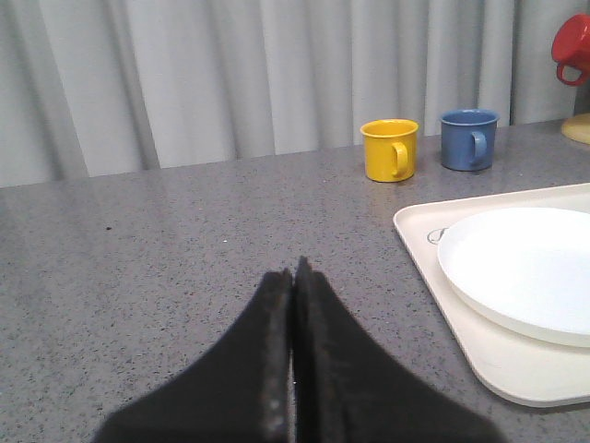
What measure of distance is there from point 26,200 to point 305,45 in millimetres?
486

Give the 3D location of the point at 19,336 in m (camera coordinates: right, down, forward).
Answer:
(-0.237, 0.116, 0.391)

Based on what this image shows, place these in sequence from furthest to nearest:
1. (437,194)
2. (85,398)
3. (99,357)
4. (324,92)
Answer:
(324,92), (437,194), (99,357), (85,398)

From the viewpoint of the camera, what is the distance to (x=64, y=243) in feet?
1.787

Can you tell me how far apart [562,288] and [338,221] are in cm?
22.8

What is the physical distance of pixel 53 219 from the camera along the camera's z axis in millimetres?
613

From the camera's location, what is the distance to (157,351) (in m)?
0.356

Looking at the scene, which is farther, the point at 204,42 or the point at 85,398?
the point at 204,42

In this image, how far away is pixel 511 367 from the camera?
0.303 meters

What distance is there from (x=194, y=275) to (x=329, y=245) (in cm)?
14.0

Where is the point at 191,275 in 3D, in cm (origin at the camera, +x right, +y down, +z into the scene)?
(-10.3, 7.4, 44.7)

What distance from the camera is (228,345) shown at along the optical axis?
7.9 centimetres

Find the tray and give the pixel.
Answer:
(433, 258)

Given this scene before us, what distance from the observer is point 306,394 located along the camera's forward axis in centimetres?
8.3

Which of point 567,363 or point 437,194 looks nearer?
point 567,363

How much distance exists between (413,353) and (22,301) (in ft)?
1.202

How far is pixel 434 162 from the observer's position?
0.653 metres

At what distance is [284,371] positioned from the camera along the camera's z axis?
2.91 inches
